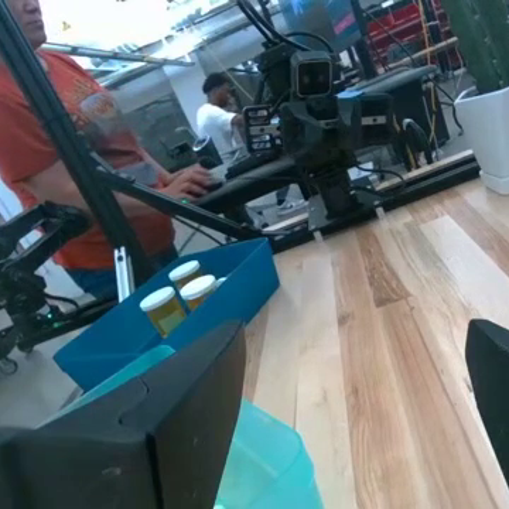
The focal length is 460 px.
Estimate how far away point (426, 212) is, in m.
0.687
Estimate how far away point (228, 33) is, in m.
4.655
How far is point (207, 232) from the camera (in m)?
0.821
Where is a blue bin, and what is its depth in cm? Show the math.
Position in the image: (122, 337)
Opposite edges: (54, 359), (273, 263)
Span in pixels = sqrt((273 - 54)^2 + (359 - 263)^2) = 239 px
Physical span ≈ 29.3 cm
Distance from the camera = focal length * physical span / span in pixels = 460 * 29.3 / 239 = 56.4 cm
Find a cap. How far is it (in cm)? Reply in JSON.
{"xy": [156, 299], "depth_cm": 57.8}
